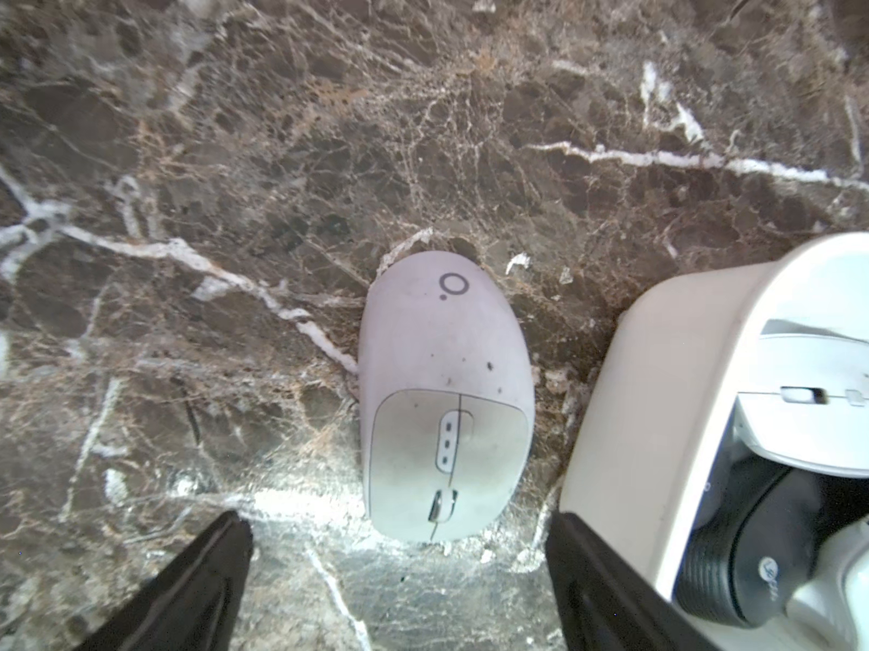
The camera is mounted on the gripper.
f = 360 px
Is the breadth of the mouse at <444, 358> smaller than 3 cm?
no

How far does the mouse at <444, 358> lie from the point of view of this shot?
12.1 cm

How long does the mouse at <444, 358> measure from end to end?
10.6 cm

